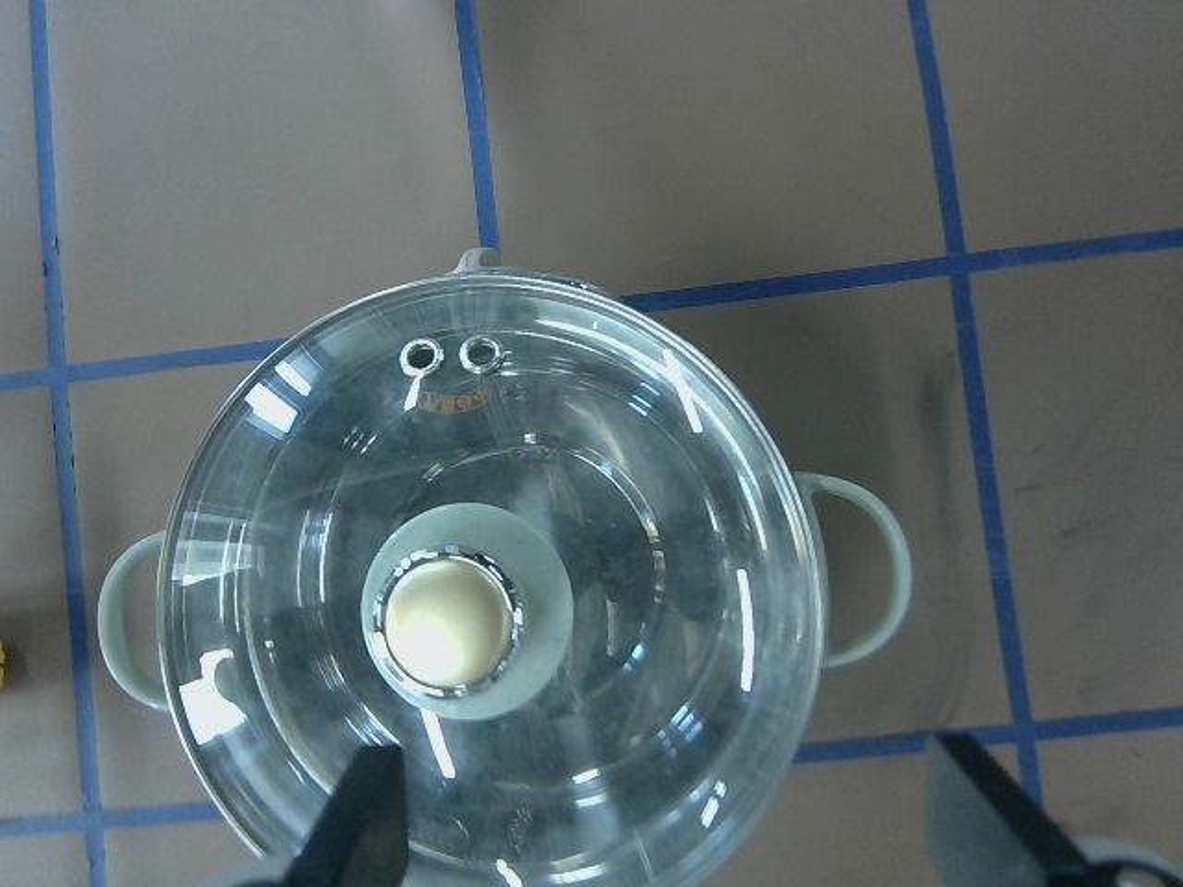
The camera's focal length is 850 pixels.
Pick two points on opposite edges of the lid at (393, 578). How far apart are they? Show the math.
True size ≈ 23.9 cm
Endpoints: (165, 578), (817, 578)
Size in pixels = 817 - 165 = 652 px
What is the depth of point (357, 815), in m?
0.120
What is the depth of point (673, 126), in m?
0.452
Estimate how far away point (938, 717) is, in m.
0.427
